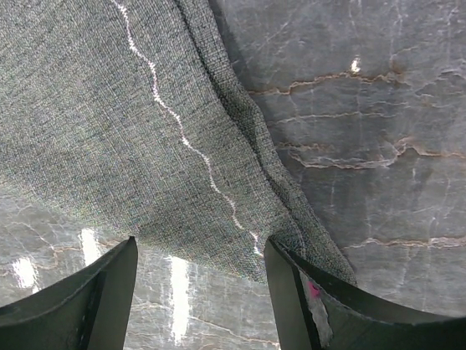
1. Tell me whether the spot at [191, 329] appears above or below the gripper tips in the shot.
below
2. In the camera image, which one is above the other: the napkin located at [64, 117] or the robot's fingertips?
the napkin located at [64, 117]
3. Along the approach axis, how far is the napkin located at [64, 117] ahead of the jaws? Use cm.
4.2
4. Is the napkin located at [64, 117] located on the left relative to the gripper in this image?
yes
